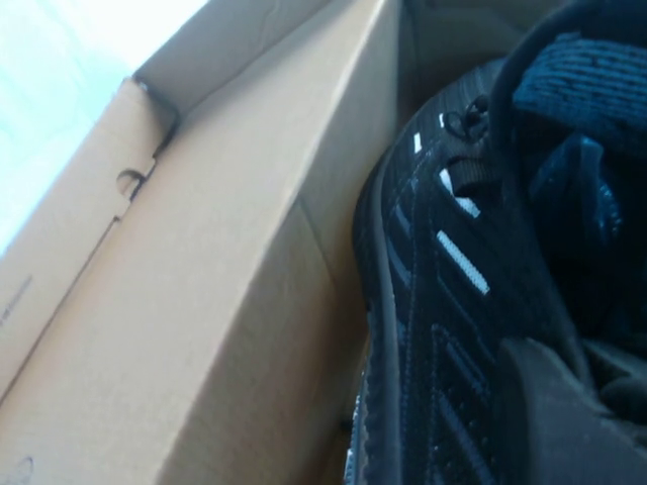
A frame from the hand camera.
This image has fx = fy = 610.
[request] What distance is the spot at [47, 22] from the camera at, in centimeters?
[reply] Measured from the camera, the spot at [47, 22] is 32.9 centimeters away.
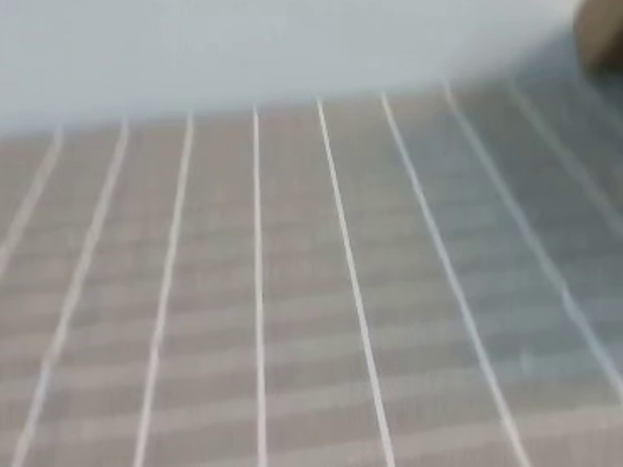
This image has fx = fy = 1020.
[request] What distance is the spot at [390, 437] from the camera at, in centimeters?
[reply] Measured from the camera, the spot at [390, 437] is 39.8 centimeters away.
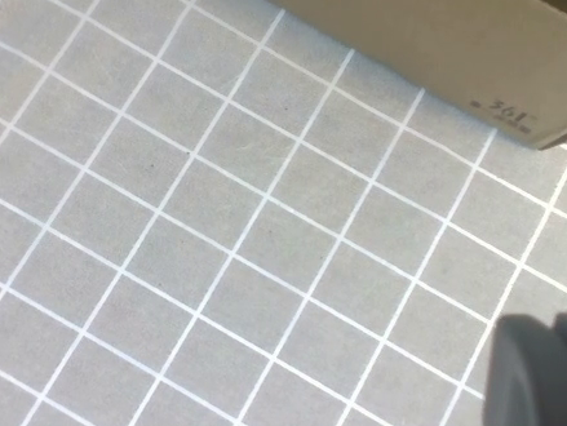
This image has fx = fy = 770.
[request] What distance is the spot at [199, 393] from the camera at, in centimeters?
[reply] Measured from the camera, the spot at [199, 393] is 41.1 centimeters away.
